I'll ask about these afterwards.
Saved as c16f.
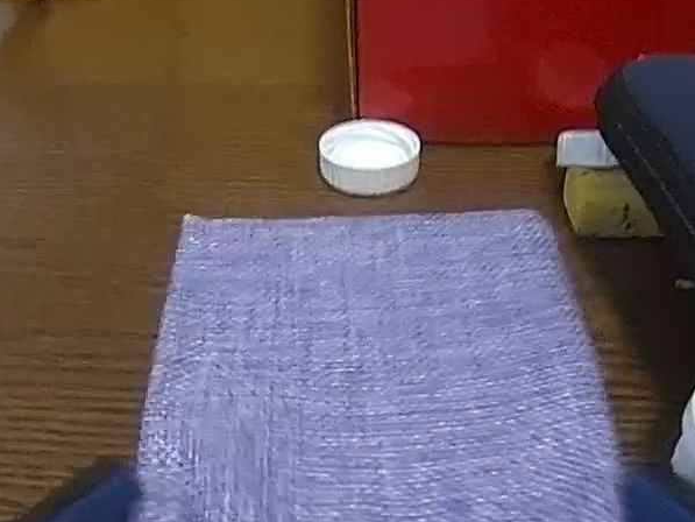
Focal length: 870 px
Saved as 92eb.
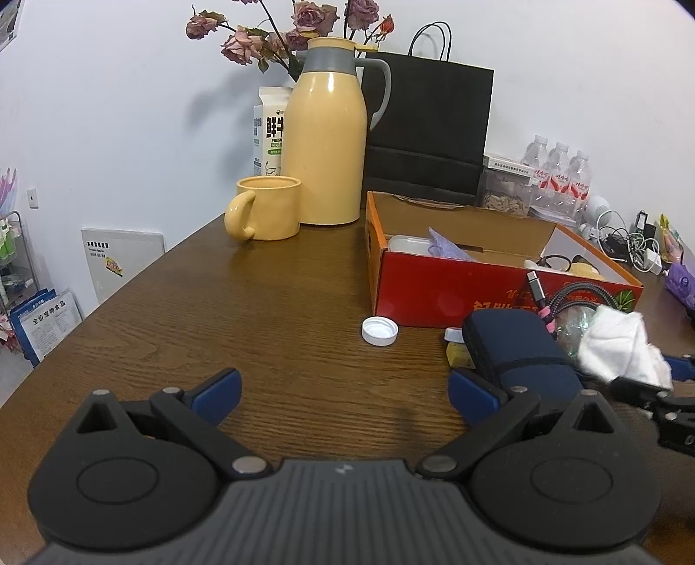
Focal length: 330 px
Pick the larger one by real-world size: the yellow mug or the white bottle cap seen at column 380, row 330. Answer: yellow mug
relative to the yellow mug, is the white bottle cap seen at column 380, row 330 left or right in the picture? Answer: right
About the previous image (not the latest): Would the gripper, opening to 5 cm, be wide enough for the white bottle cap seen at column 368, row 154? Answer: yes
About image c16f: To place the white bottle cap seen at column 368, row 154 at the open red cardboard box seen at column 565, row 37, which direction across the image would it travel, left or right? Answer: right
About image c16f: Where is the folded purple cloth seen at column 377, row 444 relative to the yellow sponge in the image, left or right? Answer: left
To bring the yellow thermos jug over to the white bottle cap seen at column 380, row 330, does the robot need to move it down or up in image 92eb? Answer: down
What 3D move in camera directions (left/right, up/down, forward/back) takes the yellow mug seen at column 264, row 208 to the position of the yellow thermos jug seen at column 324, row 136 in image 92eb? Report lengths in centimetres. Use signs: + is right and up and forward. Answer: (7.8, 12.1, 2.7)
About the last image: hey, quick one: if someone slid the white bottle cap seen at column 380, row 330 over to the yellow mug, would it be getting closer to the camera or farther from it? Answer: farther
